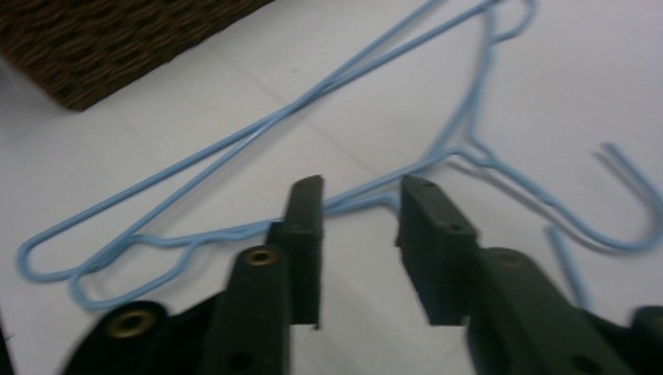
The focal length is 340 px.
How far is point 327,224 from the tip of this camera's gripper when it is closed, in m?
0.07

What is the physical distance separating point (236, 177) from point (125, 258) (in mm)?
76

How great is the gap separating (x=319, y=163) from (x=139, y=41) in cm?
17.3

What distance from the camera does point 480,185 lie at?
188mm

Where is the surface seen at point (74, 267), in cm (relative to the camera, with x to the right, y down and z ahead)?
(-14.4, 4.6, 18.9)

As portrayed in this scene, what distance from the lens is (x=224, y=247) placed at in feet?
0.61

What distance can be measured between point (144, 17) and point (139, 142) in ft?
0.31

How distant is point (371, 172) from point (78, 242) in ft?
0.58

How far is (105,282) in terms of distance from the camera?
0.598 feet

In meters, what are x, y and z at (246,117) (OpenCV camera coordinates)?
(-0.058, -0.048, 0.235)

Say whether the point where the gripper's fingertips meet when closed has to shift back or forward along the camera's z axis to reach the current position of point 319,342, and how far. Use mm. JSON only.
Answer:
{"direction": "forward", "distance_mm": 43}

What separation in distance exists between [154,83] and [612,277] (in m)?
0.32

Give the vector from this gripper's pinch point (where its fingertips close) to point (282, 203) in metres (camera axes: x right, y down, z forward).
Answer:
(-0.037, 0.003, 0.083)

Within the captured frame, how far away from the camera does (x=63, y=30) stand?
0.724 ft

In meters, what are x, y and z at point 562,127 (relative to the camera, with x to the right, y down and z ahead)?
(0.139, -0.036, 0.203)

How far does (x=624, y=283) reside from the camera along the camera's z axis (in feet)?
0.50

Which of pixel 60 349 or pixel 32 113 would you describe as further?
pixel 32 113

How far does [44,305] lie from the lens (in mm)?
179

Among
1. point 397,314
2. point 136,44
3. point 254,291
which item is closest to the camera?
point 254,291

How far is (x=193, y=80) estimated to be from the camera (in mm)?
262

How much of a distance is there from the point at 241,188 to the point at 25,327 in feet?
0.42

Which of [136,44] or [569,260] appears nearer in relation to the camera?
[569,260]

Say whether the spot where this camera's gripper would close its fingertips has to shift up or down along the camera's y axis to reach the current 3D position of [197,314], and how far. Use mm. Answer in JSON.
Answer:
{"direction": "down", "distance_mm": 18}

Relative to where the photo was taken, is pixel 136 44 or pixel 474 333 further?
pixel 136 44

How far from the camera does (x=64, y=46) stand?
226mm

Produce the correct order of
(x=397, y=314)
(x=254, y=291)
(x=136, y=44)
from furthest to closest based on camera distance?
(x=136, y=44) → (x=397, y=314) → (x=254, y=291)

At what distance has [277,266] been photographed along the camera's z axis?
6.8 cm
